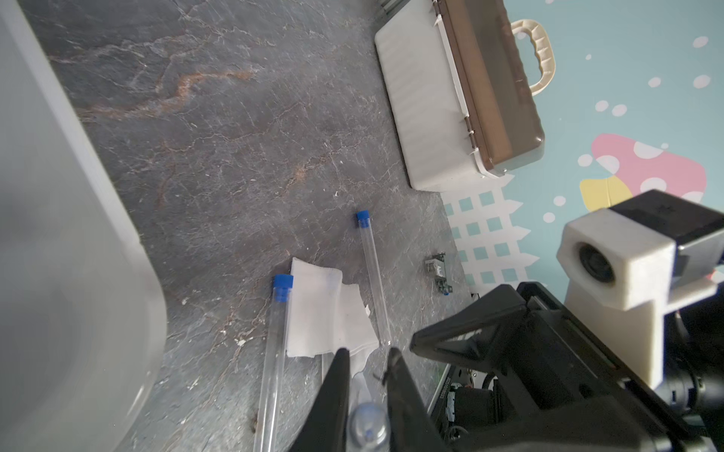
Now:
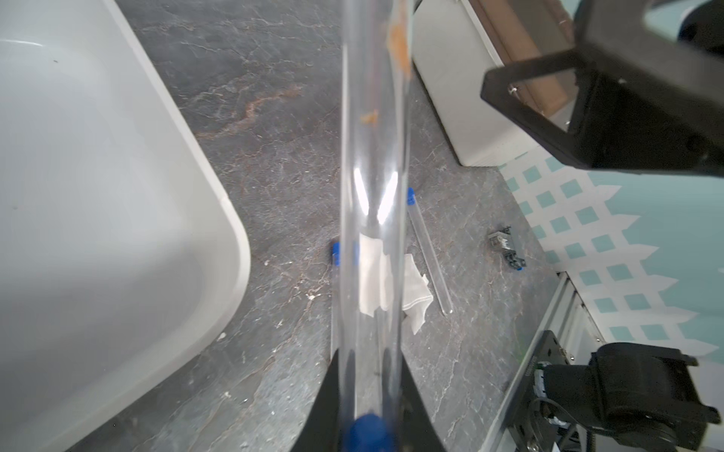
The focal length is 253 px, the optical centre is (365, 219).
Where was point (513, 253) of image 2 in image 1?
[443, 280]
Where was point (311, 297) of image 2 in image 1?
[241, 343]
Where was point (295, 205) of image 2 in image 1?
[232, 223]
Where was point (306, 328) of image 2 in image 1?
[230, 383]
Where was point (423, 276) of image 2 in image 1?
[366, 306]
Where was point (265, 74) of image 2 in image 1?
[212, 42]
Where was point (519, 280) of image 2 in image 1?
[444, 304]
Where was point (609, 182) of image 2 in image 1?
[523, 225]
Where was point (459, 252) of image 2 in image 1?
[400, 278]
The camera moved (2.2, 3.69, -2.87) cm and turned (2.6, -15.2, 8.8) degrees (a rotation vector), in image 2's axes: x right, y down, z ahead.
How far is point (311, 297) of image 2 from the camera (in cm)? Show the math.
In image 1: (241, 343)
Lens distortion: small, but non-square pixels can throw off triangulation
Depth by eye: about 22.2 cm
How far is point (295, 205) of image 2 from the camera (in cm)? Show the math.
In image 1: (232, 223)
Lens distortion: small
Corrected for the turn = (232, 223) rotated by (-2.6, 15.2, -8.8) degrees = (311, 247)
Disparity in y = 247 - 205 = 42 px
Pixels from centre = 247 - 219 = 28 px
Depth = (focal length * move down - pixels from centre * move ahead) / disparity = (253 * 3.69 - 28 * (-2.87)) / 42 = (933.57 - (-80.36)) / 42 = 1013.93 / 42 = 24.1 cm
